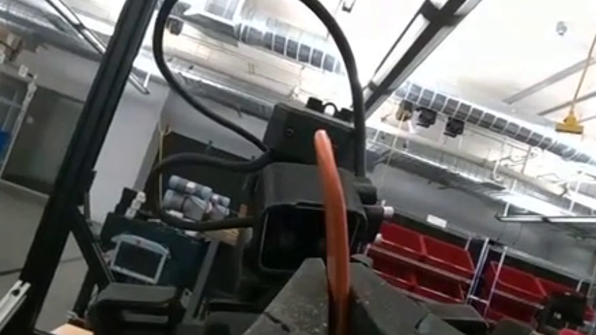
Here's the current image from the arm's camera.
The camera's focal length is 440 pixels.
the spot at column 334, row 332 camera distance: 9 cm
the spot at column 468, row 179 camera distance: 459 cm
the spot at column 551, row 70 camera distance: 335 cm
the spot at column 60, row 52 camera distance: 432 cm
